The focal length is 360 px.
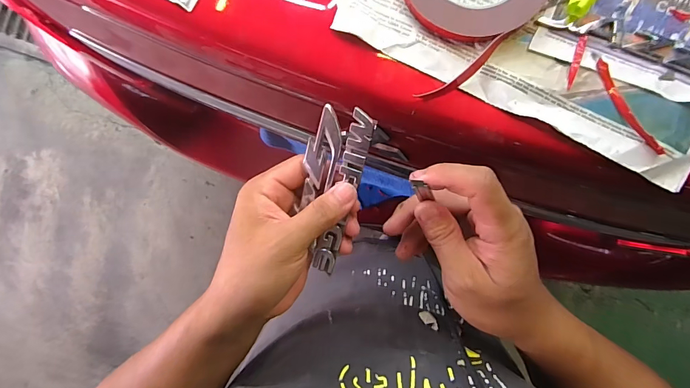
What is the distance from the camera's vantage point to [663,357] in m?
1.39

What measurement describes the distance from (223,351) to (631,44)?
411 mm

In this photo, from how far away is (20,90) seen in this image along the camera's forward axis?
154.8cm

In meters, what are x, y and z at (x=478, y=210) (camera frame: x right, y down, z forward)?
(0.085, 0.010, 0.228)

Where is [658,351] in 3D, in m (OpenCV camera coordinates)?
(1.208, 0.607, 1.384)

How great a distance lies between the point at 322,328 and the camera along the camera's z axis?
0.34m

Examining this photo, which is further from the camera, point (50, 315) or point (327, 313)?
point (50, 315)

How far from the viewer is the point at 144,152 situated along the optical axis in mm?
1406

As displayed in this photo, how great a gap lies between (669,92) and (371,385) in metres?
0.33

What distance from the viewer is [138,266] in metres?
1.49

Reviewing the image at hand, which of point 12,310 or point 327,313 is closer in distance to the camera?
point 327,313

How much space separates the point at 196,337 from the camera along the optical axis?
0.27 meters

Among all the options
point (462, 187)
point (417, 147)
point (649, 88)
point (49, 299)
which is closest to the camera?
point (462, 187)

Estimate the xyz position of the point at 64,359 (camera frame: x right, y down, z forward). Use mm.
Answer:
(-1237, 731, 1582)

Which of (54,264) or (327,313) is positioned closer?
(327,313)

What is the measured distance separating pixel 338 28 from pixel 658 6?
0.846ft

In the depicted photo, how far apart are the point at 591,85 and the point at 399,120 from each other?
15.4 cm

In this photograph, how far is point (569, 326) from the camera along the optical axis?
27.8 cm

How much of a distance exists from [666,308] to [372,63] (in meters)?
1.68

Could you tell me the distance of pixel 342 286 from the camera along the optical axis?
39.1 centimetres

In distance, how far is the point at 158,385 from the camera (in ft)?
0.96

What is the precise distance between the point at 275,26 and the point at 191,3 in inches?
3.00

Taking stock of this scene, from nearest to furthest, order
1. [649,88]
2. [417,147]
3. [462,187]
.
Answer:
[462,187], [649,88], [417,147]
